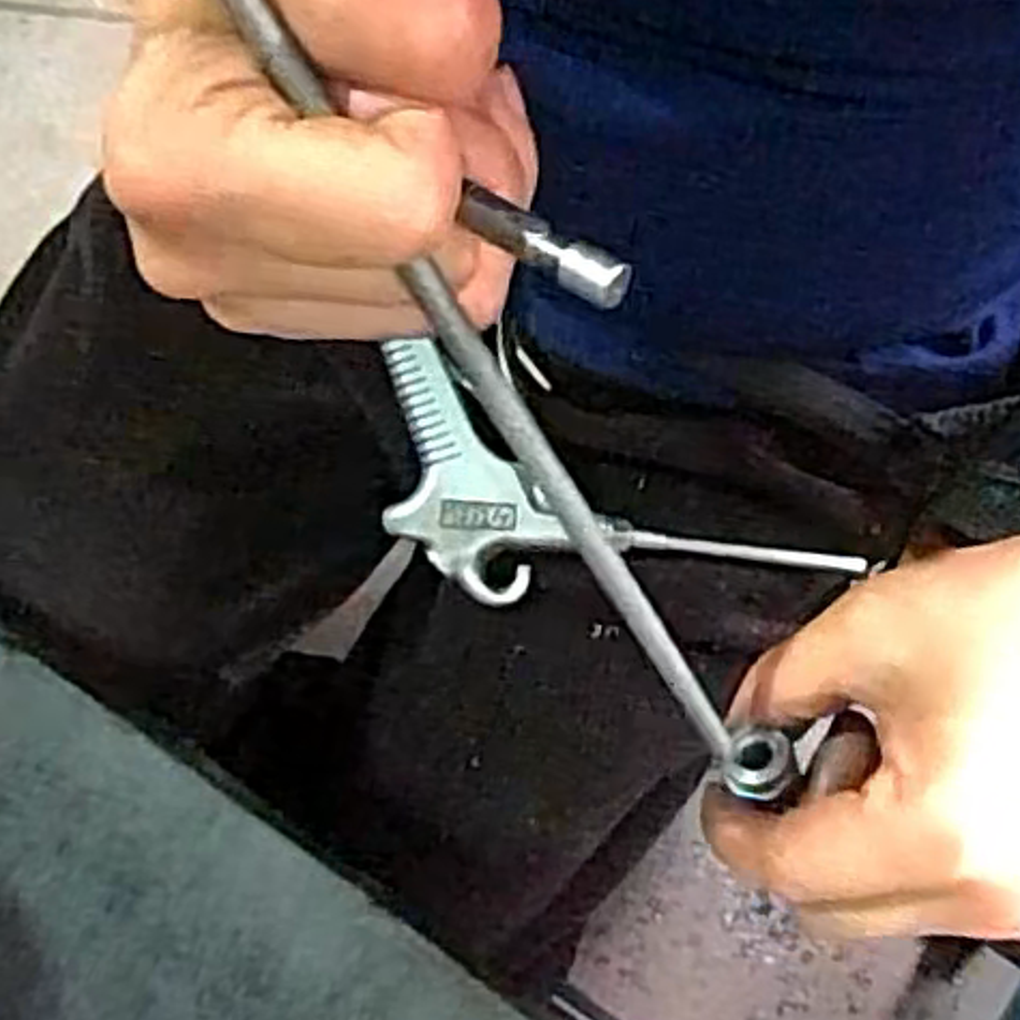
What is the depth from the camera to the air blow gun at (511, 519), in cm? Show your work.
Edges: (383, 345), (852, 580)
Actual size parallel to the image plane ≈ 18.6 cm
Apparent size = √((852 - 383)² + (580 - 345)²) = 525 px
Focal length ≈ 1210 px
Depth = focal length × actual size / apparent size = 1210 × 18.6 / 525 = 42.9 cm
